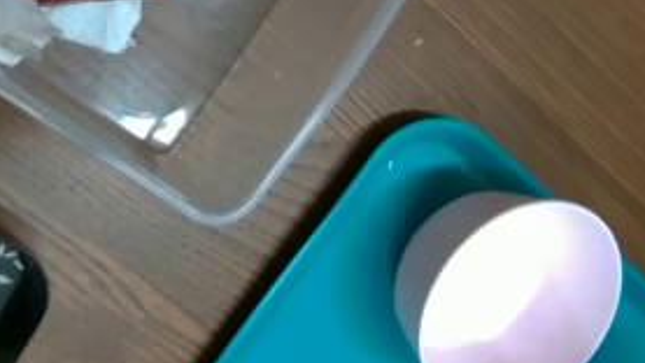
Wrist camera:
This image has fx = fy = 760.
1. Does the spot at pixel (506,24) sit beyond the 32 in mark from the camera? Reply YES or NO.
NO
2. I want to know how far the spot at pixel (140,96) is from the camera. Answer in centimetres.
Looks like 36.6 cm.
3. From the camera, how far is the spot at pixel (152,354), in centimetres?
That's 39.3 cm.
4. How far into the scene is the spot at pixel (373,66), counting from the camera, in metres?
Somewhere near 0.416 m.
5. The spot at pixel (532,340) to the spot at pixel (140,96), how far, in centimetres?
About 25.1 cm, straight-line.
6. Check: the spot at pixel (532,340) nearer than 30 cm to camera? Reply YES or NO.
NO
